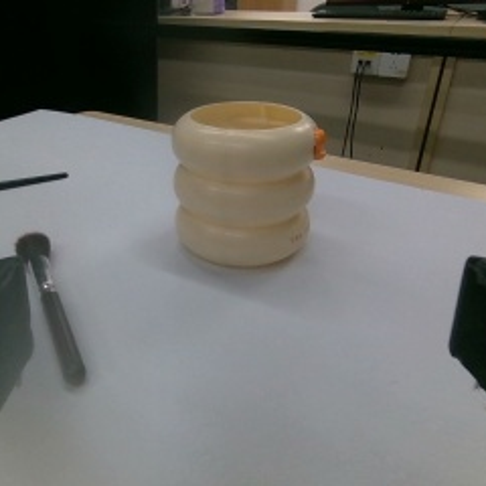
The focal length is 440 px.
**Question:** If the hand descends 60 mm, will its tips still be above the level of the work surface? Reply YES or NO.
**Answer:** YES

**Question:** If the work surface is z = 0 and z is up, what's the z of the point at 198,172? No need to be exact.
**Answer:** About 68 mm

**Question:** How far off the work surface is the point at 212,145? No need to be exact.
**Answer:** About 88 mm

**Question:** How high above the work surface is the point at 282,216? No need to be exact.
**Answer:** About 41 mm

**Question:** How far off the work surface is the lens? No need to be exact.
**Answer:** About 178 mm

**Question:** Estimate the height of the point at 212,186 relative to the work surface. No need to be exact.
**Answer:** About 61 mm

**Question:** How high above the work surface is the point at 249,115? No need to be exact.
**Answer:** About 87 mm

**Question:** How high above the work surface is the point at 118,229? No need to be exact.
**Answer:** About 0 mm

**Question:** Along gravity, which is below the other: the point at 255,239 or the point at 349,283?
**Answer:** The point at 349,283

